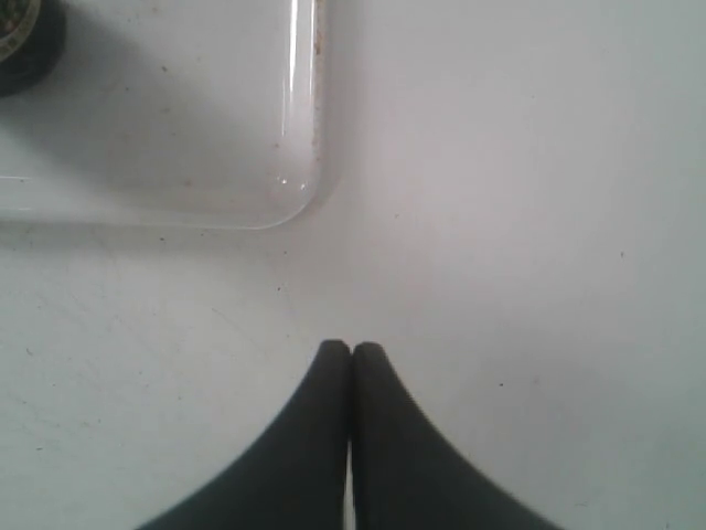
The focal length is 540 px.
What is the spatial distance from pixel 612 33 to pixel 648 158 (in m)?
0.071

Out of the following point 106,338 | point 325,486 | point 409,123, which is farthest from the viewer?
point 409,123

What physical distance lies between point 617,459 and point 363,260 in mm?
166

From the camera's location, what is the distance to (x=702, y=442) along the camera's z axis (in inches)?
11.38

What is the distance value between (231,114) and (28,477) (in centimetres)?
18.3

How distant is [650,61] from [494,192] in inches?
4.71

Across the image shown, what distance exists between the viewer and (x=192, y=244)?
0.254 metres

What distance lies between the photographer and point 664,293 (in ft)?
0.960

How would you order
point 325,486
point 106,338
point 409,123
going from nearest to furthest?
point 325,486 → point 106,338 → point 409,123

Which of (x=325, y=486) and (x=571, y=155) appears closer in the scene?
(x=325, y=486)

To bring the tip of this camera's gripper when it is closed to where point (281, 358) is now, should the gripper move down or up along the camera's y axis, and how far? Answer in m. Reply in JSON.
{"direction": "down", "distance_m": 0.023}

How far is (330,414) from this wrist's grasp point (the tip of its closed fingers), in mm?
34

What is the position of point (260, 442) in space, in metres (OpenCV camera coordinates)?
(-0.013, 0.029, 0.078)

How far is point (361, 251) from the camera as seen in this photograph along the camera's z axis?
0.268 metres

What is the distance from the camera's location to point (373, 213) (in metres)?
0.270

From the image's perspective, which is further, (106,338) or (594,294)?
(594,294)

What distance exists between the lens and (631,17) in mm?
304

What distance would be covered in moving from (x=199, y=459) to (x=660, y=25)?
33.1 centimetres

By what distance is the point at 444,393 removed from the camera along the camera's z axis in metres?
0.268

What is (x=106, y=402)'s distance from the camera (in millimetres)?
242

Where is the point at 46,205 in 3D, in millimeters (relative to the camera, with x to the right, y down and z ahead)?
(-135, -16, 244)

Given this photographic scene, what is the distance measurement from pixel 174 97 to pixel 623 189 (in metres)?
0.236

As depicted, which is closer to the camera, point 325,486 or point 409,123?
point 325,486

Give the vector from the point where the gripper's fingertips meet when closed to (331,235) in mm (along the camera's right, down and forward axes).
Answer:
(-9, -35, 145)

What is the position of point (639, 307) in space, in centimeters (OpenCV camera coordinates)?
(15.2, 3.5, 29.0)

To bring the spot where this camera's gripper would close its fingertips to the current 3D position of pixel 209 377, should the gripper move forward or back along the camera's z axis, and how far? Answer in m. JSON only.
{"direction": "forward", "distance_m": 0.130}

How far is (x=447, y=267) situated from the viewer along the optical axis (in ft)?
0.899
